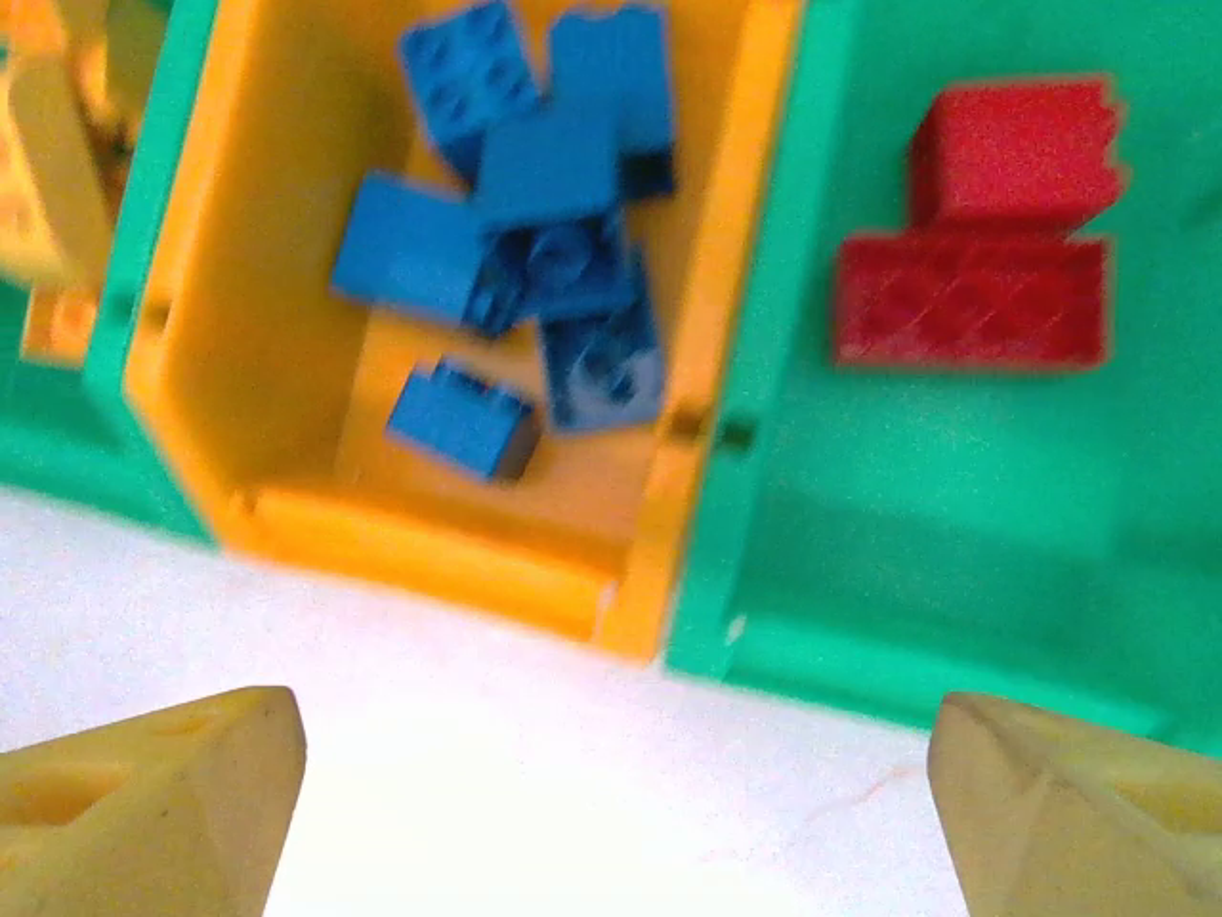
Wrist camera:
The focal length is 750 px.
Can you estimate how wide the red lego located at 927,300 actually is? Measure in centimeters. Answer in a sentence.
From the image, the width of the red lego located at 927,300 is estimated at 3.2 cm.
Longest visible extent of the red lego located at 927,300? Measure in centimeters. Answer in a sentence.
The physical length of the red lego located at 927,300 comes to roughly 6.4 cm.
Need depth of the blue brick located at 464,62 from the camera. Measure in centimeters. Answer in a sentence.
In this image, the depth of the blue brick located at 464,62 is roughly 18.9 cm.
